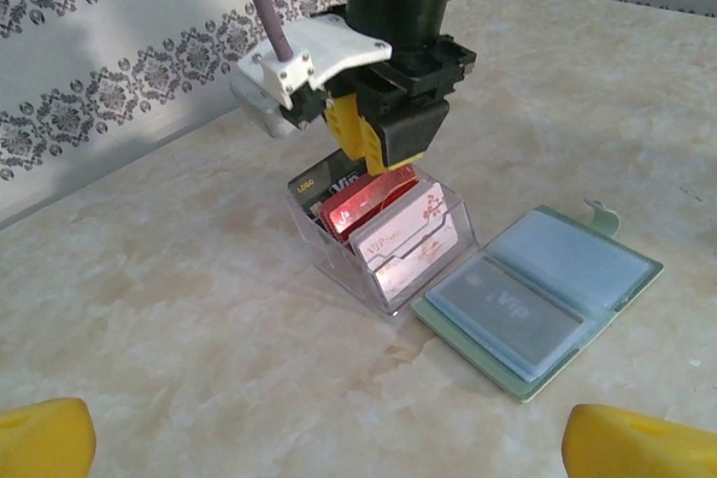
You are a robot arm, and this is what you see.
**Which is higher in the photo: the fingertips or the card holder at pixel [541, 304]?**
The card holder at pixel [541, 304].

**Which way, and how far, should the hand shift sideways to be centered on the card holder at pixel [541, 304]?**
151 mm right.

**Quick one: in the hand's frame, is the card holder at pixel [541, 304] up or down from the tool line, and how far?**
105 mm down.

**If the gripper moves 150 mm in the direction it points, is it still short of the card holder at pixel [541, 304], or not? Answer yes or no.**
Yes.

